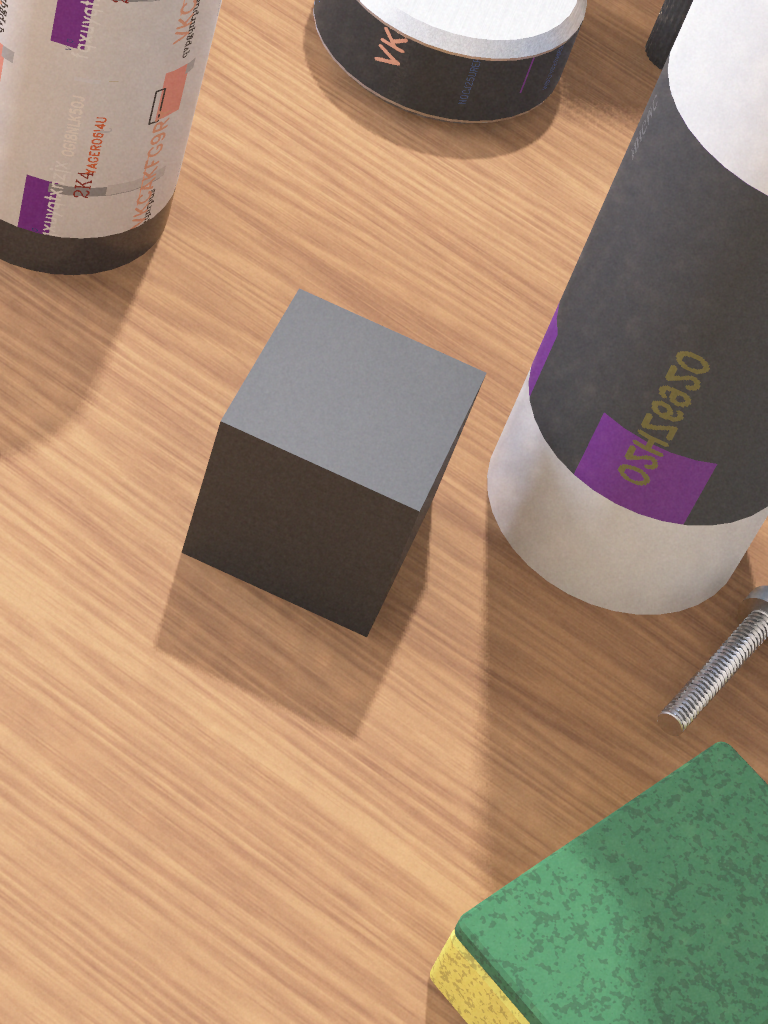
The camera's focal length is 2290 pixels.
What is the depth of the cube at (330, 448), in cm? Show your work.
Actual size ≈ 7.5 cm
Edges: (266, 591), (386, 328)
Size in the image = sqrt((386 - 266)^2 + (591 - 328)^2) = 289 px
Depth = focal length * actual size / size in the image = 2290 * 7.5 / 289 = 59.4 cm
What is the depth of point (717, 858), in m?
0.545
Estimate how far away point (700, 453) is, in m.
0.573
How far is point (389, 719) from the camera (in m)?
0.582
